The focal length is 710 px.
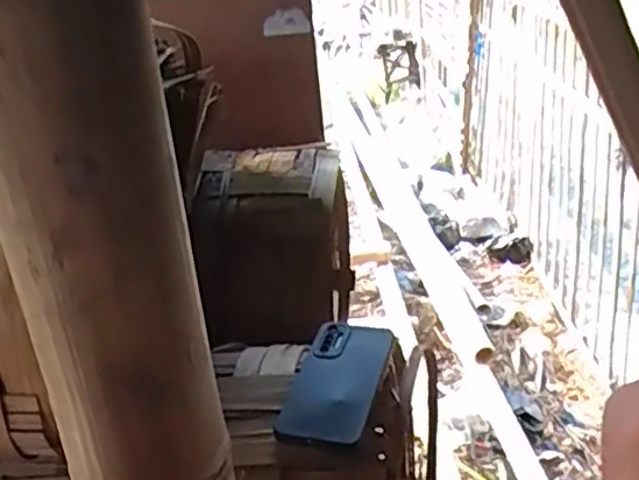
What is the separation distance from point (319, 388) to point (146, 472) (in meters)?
0.310

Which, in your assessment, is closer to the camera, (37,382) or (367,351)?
(37,382)

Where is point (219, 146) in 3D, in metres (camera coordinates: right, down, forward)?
(-0.157, -0.147, 1.107)

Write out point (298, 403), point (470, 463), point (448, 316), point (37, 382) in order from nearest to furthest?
1. point (37, 382)
2. point (298, 403)
3. point (470, 463)
4. point (448, 316)

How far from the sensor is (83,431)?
1.105ft

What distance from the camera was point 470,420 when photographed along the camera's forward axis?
6.722 ft

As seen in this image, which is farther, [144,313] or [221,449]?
[221,449]

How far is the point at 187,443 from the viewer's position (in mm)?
351

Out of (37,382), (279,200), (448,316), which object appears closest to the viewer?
(37,382)

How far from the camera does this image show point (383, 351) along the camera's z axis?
2.236 ft

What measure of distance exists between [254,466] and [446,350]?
1847mm

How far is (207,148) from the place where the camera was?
109.1 centimetres

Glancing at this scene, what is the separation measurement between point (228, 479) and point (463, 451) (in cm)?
170.3

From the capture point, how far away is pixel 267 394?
0.661 meters

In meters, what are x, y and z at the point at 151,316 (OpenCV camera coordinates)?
(-0.075, 0.034, 0.314)

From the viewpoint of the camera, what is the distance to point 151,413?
33.5cm

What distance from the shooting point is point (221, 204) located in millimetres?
936

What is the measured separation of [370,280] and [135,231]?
8.285ft

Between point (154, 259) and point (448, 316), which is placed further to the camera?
point (448, 316)

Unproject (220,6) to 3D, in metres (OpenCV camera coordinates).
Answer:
(-0.154, -0.363, 1.101)

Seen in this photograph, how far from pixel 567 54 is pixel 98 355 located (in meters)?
2.558

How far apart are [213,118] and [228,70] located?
0.240ft

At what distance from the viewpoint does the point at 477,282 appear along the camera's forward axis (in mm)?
2834
